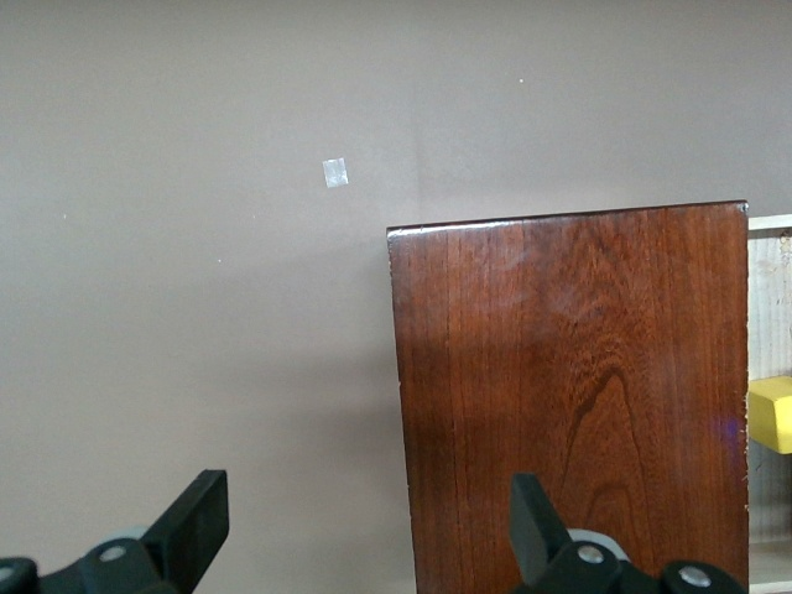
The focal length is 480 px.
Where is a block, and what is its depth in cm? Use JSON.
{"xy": [770, 415], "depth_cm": 40.2}
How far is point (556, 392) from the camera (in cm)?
35.1
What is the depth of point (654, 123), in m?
0.533
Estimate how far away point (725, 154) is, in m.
0.535
